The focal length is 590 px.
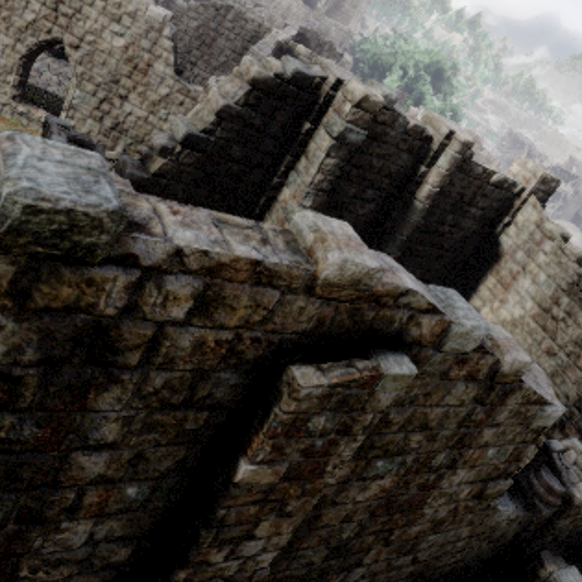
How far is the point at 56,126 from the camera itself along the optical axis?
13806 mm

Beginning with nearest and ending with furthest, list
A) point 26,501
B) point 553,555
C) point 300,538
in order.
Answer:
point 26,501 → point 300,538 → point 553,555

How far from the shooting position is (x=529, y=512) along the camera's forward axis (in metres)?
12.5

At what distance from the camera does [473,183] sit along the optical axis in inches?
741

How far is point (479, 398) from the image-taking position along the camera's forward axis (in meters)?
7.84

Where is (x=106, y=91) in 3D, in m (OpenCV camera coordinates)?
(-6.67, -7.52, 23.23)

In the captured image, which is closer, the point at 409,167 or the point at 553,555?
the point at 553,555

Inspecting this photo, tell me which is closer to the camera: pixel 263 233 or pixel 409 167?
pixel 263 233

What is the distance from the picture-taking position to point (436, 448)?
27.2 feet

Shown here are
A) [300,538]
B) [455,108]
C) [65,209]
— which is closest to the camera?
[65,209]

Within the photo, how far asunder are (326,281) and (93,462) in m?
2.52

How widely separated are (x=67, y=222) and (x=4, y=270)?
1.69 feet

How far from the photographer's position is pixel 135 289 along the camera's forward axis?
4.43m

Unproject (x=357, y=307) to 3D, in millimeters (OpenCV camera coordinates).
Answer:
(652, 146, 5516)

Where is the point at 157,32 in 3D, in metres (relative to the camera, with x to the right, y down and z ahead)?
(-4.61, -9.37, 21.95)

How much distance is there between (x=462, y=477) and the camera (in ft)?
31.0

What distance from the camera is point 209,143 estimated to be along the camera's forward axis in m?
14.5

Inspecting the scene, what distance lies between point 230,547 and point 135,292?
11.7 ft

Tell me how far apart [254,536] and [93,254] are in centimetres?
408

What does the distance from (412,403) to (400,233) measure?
11.7 m

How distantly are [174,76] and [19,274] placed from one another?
2030cm

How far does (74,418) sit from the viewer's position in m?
5.07

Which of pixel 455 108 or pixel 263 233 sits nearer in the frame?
pixel 263 233
